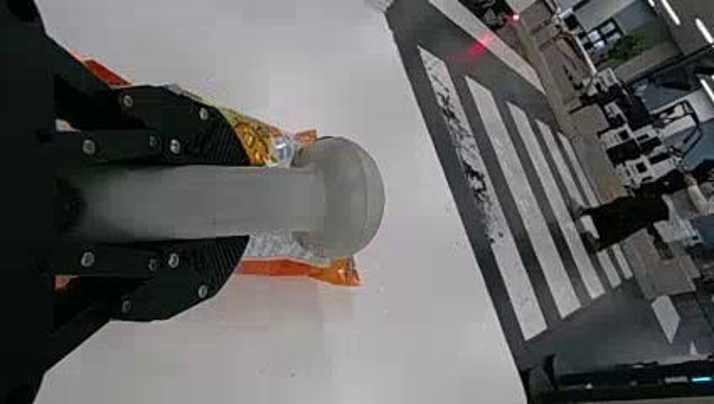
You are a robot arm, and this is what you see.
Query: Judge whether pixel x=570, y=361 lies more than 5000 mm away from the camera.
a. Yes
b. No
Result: b
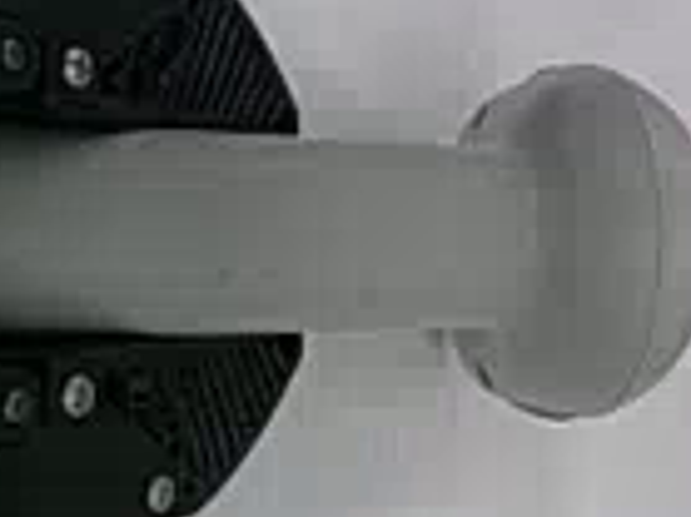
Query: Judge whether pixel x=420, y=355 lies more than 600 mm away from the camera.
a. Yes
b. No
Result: b
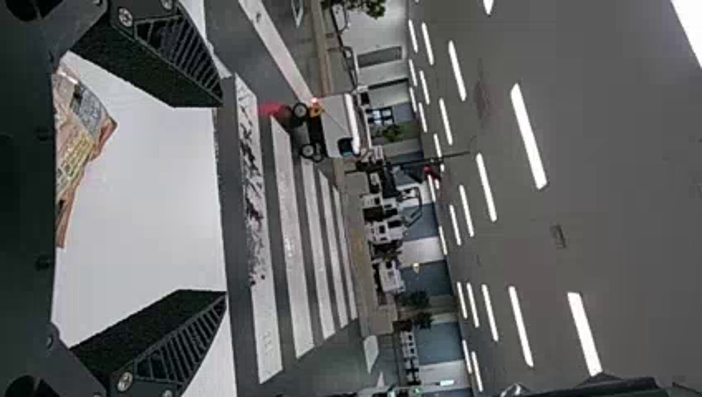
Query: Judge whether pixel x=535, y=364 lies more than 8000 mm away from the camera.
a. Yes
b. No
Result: b
